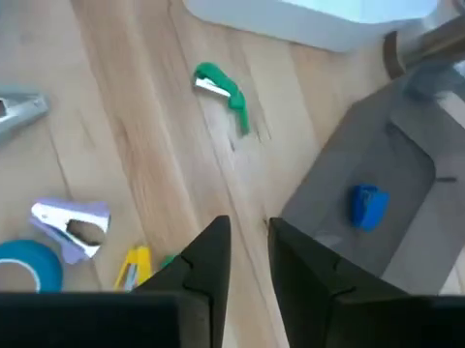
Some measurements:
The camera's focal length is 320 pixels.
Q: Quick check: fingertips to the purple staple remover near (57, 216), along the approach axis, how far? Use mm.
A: Along the gripper's pointing direction, the purple staple remover near (57, 216) lies ahead of the fingertips by 110 mm.
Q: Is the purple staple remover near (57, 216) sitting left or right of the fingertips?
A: With respect to the fingers, the purple staple remover near (57, 216) is located on the left.
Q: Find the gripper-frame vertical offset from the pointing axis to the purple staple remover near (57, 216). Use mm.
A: In the gripper frame, the vertical correction needed to align with the purple staple remover near (57, 216) is 54 mm down.
